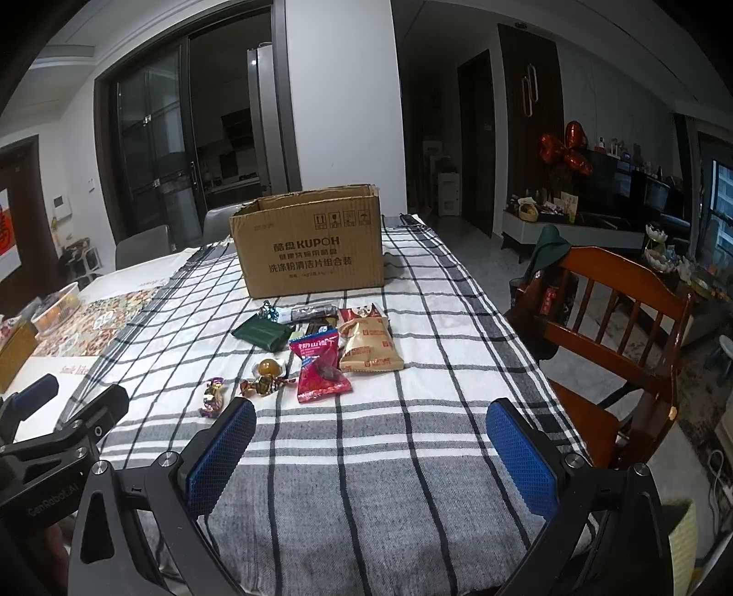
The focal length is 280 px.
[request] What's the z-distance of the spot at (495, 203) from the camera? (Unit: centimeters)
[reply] 253.8
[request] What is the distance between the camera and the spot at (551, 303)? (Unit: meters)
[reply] 0.505
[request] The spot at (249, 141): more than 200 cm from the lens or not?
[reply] yes
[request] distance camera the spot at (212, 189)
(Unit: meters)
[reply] 3.058
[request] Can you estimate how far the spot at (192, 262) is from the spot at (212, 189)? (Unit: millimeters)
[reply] 3193
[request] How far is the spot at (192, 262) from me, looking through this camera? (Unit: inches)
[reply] 28.5
